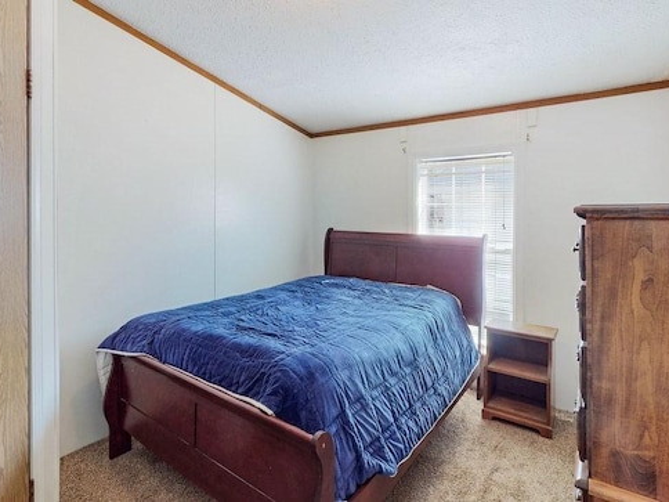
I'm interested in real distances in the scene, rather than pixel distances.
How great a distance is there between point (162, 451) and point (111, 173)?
5.57ft

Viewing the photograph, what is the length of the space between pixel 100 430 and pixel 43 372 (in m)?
1.34

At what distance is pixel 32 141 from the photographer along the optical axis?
1.34 m

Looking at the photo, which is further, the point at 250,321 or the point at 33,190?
the point at 250,321

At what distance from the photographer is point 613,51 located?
2358mm

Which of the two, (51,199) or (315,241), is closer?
(51,199)

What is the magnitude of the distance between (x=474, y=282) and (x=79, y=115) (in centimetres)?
299

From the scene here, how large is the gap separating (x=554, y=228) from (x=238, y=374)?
260cm

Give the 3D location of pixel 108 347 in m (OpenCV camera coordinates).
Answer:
(-1.28, 0.55, 2.14)

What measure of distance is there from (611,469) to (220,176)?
9.85ft

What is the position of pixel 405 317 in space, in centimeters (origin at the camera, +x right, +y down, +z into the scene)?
(43, 40, 237)

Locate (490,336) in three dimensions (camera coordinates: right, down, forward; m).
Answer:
(1.14, 0.63, 2.90)

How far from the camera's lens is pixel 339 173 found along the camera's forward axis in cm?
415

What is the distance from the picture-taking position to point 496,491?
2.02 m

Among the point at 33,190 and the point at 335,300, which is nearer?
the point at 33,190

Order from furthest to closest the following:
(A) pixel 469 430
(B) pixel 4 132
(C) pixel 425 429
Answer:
(A) pixel 469 430, (C) pixel 425 429, (B) pixel 4 132

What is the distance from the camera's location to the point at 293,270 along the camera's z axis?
4.16m

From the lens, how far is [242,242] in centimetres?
345

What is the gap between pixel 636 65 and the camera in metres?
2.49

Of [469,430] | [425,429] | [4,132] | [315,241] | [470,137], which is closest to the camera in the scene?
[4,132]

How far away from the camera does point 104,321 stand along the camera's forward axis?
2424mm

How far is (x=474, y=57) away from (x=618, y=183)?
1368mm

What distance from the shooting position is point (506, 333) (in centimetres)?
280
